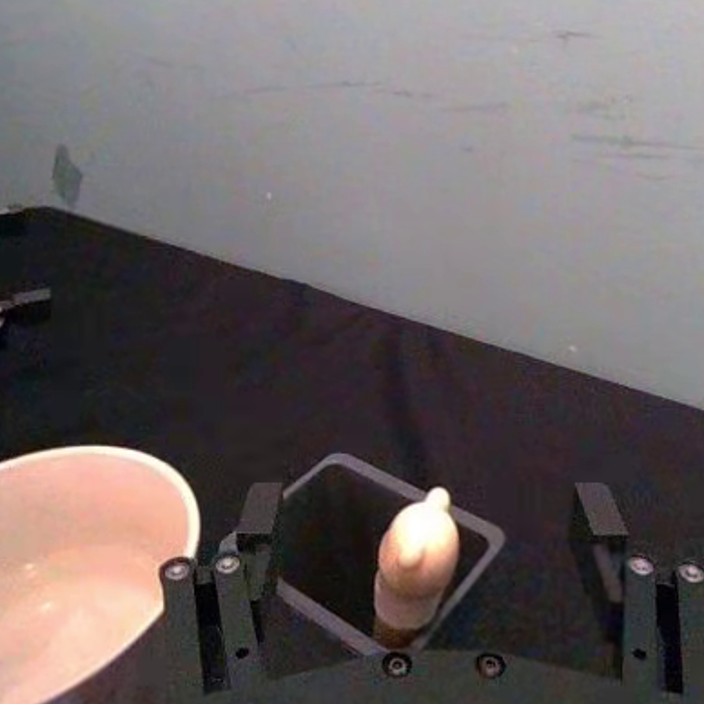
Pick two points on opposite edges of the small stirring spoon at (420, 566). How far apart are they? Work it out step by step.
Real span ≈ 1.7 cm
Opposite edges: (378, 560), (455, 571)
Span in pixels = √((455 − 378)² + (571 − 560)²) = 78 px
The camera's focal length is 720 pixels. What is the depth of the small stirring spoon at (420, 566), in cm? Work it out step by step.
Distance = focal length × real span ÷ span in pixels = 720 × 1.7 ÷ 78 = 15.7 cm
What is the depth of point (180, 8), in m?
0.601
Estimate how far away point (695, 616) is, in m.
0.122
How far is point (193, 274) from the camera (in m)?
0.658
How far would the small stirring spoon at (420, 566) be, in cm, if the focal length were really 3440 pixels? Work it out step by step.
Distance = focal length × real span ÷ span in pixels = 3440 × 1.7 ÷ 78 = 75.0 cm
